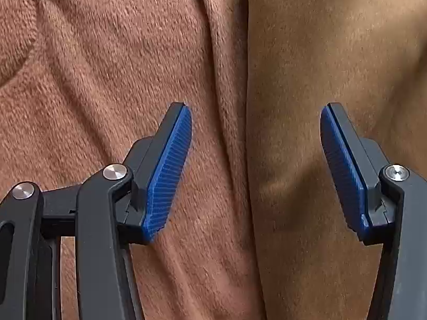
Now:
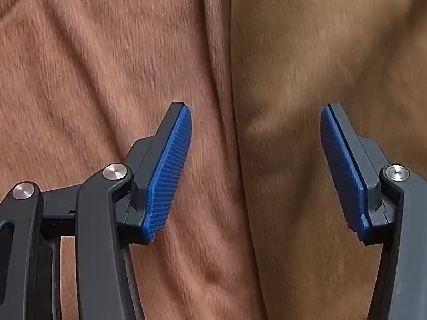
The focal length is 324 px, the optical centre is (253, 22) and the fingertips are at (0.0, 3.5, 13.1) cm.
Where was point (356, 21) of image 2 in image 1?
[369, 76]
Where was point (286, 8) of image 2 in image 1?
[303, 68]
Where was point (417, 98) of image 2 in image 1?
[421, 144]
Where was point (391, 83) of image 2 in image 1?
[397, 135]
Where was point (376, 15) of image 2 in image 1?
[389, 67]
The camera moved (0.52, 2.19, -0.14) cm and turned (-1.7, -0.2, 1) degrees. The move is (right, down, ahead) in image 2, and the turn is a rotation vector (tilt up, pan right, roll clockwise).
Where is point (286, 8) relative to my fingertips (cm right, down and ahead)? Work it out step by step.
Match in image 1: (303, 68)
Lens distortion: small
Without the rotation = (303, 68) rotated by (1.7, 0.2, -1) degrees = (305, 57)
Disparity in y = 57 - 8 = 49 px
Pixels from centre = 57 - 22 = 35 px
Depth = (focal length × move down - pixels from centre × move ahead) / disparity = (324 × 2.19 - 35 × (-0.14)) / 49 = (709.56 - (-4.9)) / 49 = 714.46 / 49 = 14.6 cm
Right of the camera = (x - centre x) × depth / focal length = (286 - 253) × 14.6 / 324 = 1.5 cm
Down from the camera = (y - centre y) × depth / focal length = (8 - 22) × 14.6 / 324 = -0.6 cm
Offset = (right, down, depth) - fingertips = (1.5, -0.6, 14.6) - (0.0, 3.5, 13.1) = (1.5, -4.1, 1.5) cm
Between the fingers? no
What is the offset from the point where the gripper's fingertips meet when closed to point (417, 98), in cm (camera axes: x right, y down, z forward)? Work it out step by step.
Match in image 1: (421, 144)
Lens distortion: too large to triangulate
Estimated depth ≈ 17.2 cm
Right of the camera ≈ 9.8 cm
Down from the camera ≈ 4.6 cm
Offset = (right, down, depth) - fingertips = (9.8, 4.6, 17.2) - (0.0, 3.5, 13.1) = (9.8, 1.1, 4.1) cm
Between the fingers? no
